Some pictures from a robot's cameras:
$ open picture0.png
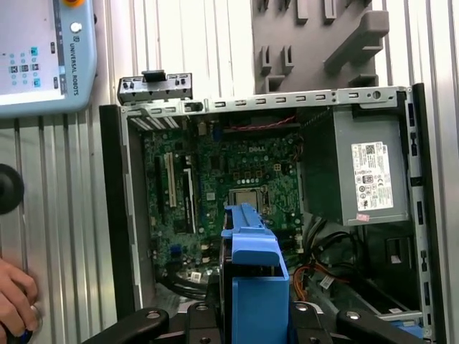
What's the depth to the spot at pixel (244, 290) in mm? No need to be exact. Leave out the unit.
105
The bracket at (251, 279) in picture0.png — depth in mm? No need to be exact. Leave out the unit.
105
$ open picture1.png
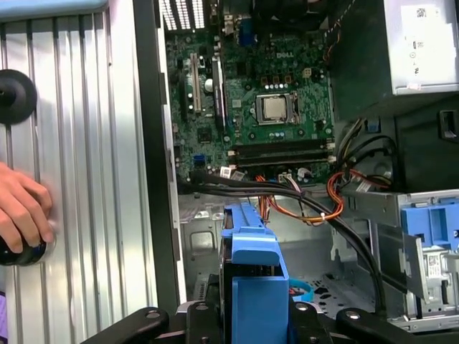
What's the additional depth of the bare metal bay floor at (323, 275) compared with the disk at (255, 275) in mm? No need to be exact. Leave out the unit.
335
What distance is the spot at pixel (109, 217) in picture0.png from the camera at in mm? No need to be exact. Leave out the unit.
296
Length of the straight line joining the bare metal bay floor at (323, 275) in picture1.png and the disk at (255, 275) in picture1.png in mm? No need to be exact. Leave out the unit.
381
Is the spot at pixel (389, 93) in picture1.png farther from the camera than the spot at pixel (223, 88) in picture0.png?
no
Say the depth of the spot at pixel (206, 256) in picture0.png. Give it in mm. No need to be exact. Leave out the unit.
439
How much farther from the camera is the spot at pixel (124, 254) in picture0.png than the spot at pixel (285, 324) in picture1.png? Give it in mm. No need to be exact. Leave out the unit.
194
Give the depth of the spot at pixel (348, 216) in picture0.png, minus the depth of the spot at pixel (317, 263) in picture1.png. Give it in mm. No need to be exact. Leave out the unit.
-123
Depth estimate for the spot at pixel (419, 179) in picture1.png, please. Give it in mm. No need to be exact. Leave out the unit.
403
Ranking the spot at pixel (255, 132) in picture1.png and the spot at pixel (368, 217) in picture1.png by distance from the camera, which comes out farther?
spot at pixel (255, 132) in picture1.png
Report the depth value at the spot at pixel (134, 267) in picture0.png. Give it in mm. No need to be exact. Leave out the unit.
302
